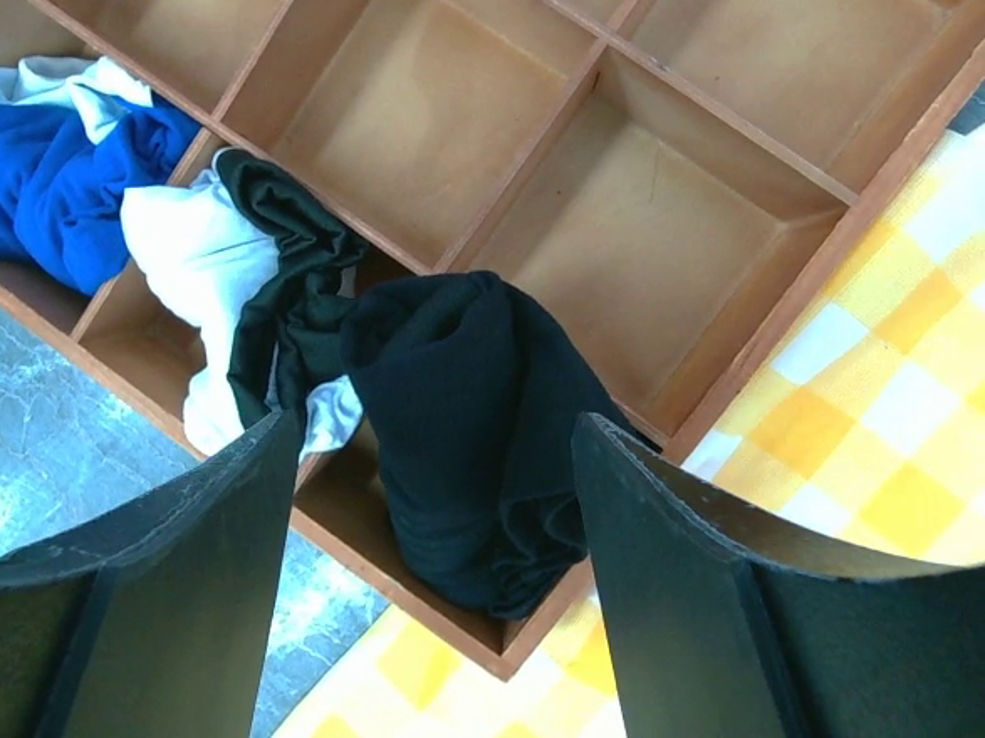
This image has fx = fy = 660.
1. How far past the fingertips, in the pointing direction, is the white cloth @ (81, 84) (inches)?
Around 4.3 inches.
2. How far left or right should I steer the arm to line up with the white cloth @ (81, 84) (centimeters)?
10.9 centimeters to the left.
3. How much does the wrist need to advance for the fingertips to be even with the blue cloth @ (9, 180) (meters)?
Around 0.090 meters.
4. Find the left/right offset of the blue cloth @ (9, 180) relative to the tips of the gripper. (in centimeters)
13.4 centimeters to the left.
